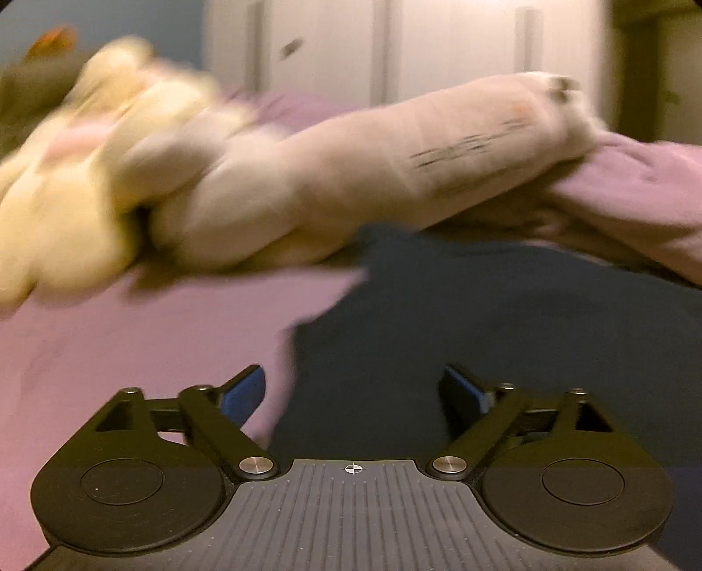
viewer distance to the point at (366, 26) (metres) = 1.41
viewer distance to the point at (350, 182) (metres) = 0.31
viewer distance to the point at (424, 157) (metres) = 0.31
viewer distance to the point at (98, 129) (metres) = 0.33
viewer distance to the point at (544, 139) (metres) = 0.32
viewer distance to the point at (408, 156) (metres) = 0.31
